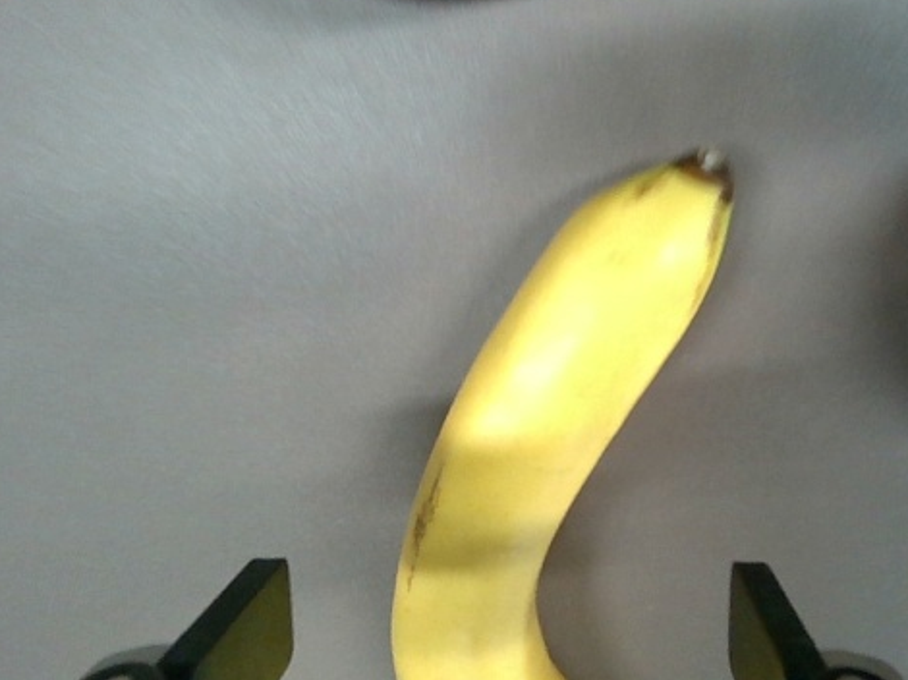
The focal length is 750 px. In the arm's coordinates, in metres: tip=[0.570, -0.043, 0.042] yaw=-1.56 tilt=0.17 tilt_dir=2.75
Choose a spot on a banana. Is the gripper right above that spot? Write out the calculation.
Banana: at (534, 503)
Spot straight below the gripper: (516, 572)
Gap right in the picture: about 0.005 m
Gap up in the picture: about 0.019 m
Picture right, in the arm's axes = (cos(yaw), sin(yaw)) = (cos(-1.56), sin(-1.56)) = (0.011, -1.000)
Picture up, in the arm's axes = (-sin(yaw), cos(yaw)) = (1.000, 0.011)
Move = gap right * picture right + gap up * picture up = 0.005 * (0.011, -1.000) + 0.019 * (1.000, 0.011) = (0.019, -0.005) m
New position = tip + move = (0.570, -0.043) + (0.019, -0.005) = (0.589, -0.048) m
Length of the move = sqrt(0.019^2 + (-0.005)^2) = 0.01965 m
Lined up (within 0.02 m)? 0.01965 < 0.02, so yes
